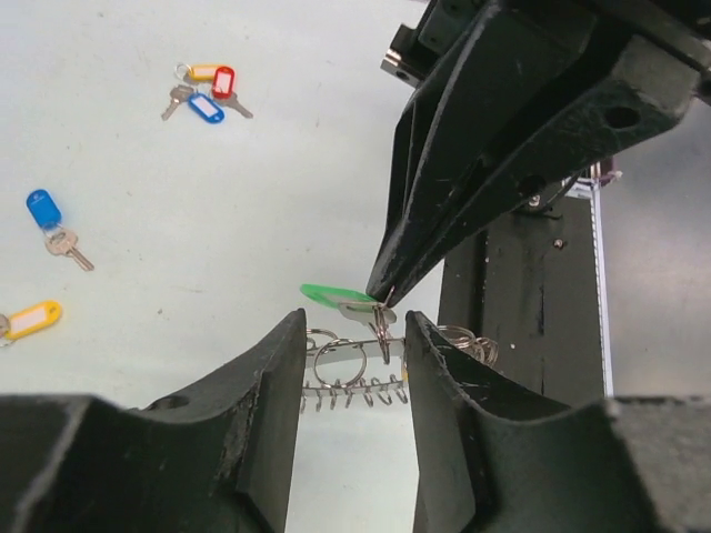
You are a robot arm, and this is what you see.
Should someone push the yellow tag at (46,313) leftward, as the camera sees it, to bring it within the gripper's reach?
no
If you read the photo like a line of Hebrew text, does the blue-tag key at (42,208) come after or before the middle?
after
